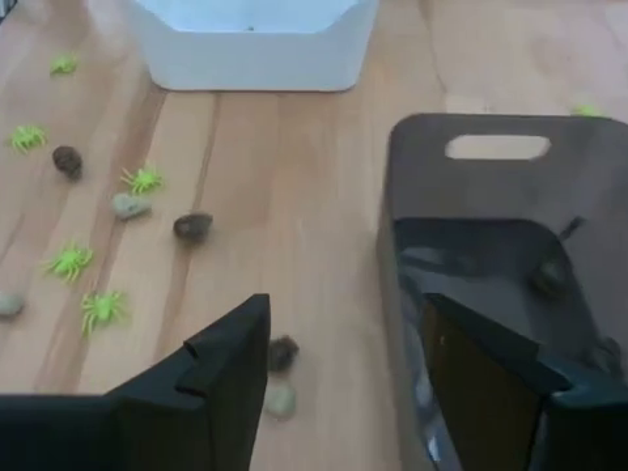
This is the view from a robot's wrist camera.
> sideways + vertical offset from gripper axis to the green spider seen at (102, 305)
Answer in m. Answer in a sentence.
Aligning the claw with the green spider seen at (102, 305) in the gripper's frame takes 0.128 m left and 0.070 m down.
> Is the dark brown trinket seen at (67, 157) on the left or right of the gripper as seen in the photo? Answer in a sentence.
With respect to the fingers, the dark brown trinket seen at (67, 157) is located on the left.
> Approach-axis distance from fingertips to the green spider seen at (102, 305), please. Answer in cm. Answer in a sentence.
The remaining forward travel before the fingers are even with the green spider seen at (102, 305) is 12.3 cm.
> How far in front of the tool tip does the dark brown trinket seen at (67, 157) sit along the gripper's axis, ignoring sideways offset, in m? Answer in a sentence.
The along-axis distance from the fingertips to the dark brown trinket seen at (67, 157) works out to 0.201 m.
